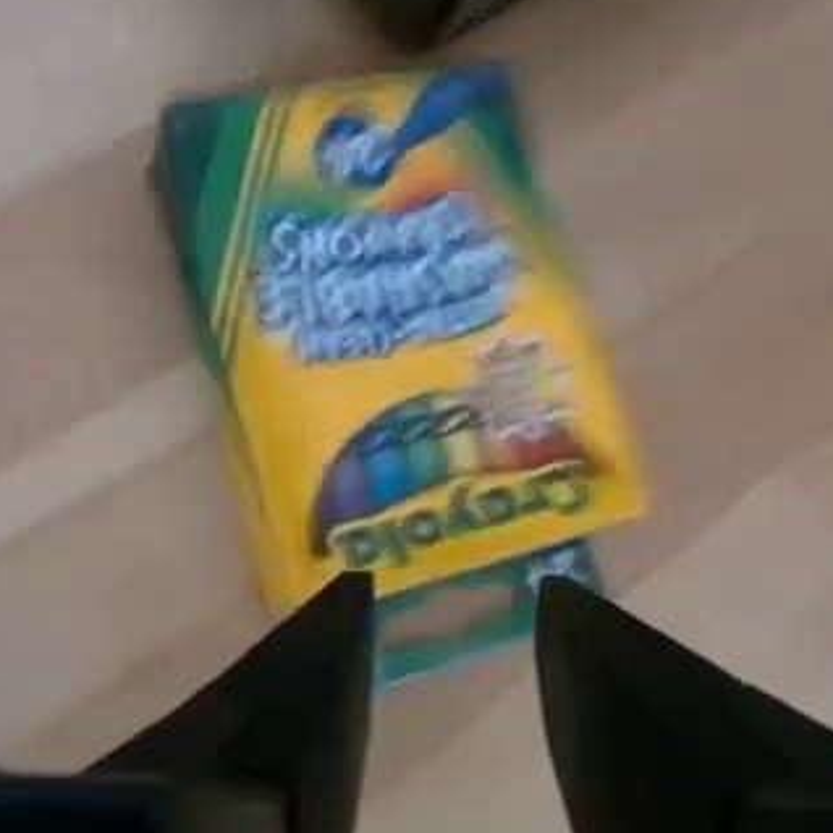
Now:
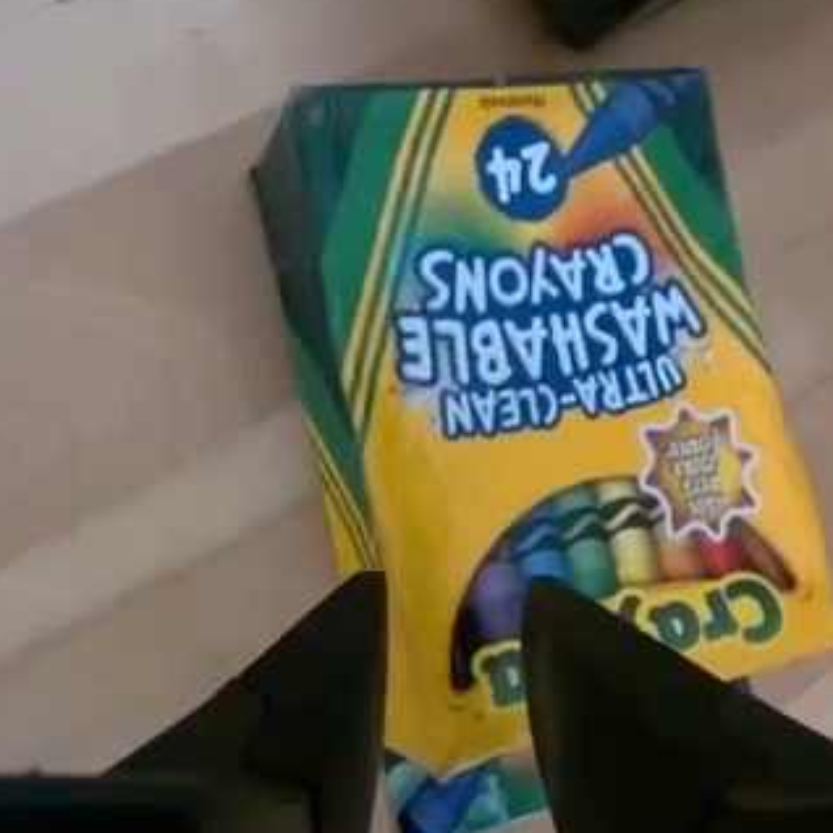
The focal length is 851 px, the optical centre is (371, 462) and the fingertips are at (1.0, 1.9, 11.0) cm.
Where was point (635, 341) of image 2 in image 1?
[456, 285]
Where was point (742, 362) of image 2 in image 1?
[554, 296]
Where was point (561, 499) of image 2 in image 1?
[400, 409]
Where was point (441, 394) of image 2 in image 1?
[293, 333]
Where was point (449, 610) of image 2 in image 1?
[308, 499]
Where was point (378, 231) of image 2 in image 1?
[236, 211]
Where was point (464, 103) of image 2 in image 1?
[305, 103]
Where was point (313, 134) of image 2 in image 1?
[179, 140]
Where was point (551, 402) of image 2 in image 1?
[385, 336]
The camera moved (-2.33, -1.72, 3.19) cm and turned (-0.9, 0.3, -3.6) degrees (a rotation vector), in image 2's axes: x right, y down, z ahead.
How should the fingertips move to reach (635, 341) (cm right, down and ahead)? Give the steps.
Same point in image 1: (456, 285)
Lens distortion: small
Corrected for the turn = (456, 285) rotated by (0.9, -0.3, 3.6) degrees = (463, 277)
Shift in x = 463 - 635 = -172 px
Pixels from centre = 463 - 371 = 92 px
Depth = (focal length × move right - pixels from centre × move ahead) / shift = (851 × (-2.33) - 92 × 3.19) / (-172) = (-1982.83 - 293.48) / (-172) = -2276.31 / (-172) = 13.2 cm
Right of the camera = (x - centre x) × depth / focal length = (635 - 371) × 13.2 / 851 = 4.1 cm
Down from the camera = (y - centre y) × depth / focal length = (341 - 462) × 13.2 / 851 = -1.9 cm
Offset = (right, down, depth) - fingertips = (4.1, -1.9, 13.2) - (1.0, 1.9, 11.0) = (3.1, -3.8, 2.2) cm
Is that point where the fingertips would close? no
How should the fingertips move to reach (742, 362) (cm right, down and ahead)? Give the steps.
Same point in image 1: (554, 296)
Lens distortion: small
Corrected for the turn = (554, 296) rotated by (0.9, -0.3, 3.6) degrees = (560, 294)
Shift in x = 560 - 742 = -182 px
Pixels from centre = 560 - 371 = 189 px
Depth = (focal length × move right - pixels from centre × move ahead) / shift = (851 × (-2.33) - 189 × 3.19) / (-182) = (-1982.83 - 602.91) / (-182) = -2585.74 / (-182) = 14.2 cm
Right of the camera = (x - centre x) × depth / focal length = (742 - 371) × 14.2 / 851 = 6.2 cm
Down from the camera = (y - centre y) × depth / focal length = (362 - 462) × 14.2 / 851 = -1.7 cm
Offset = (right, down, depth) - fingertips = (6.2, -1.7, 14.2) - (1.0, 1.9, 11.0) = (5.2, -3.6, 3.2) cm
Is that point where the fingertips would close? no
